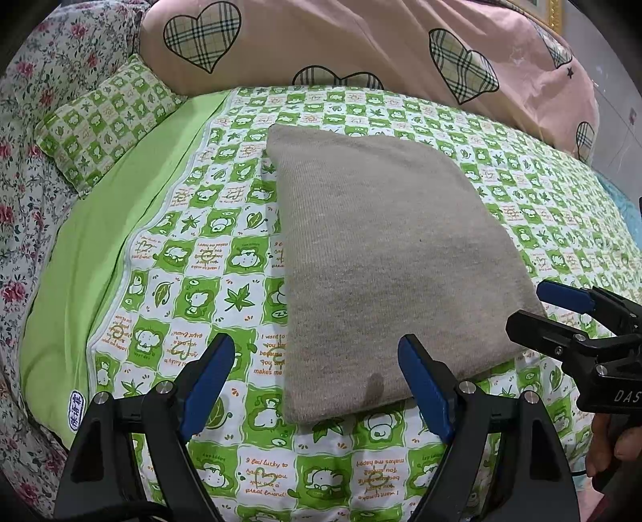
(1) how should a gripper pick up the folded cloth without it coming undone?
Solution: pinch all layers together, lift gently
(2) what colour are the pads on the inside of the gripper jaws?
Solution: dark blue
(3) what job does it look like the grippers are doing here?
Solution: probably folding laundry on a bed
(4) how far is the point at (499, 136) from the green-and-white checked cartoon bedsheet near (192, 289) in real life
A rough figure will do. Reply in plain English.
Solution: roughly 66 centimetres
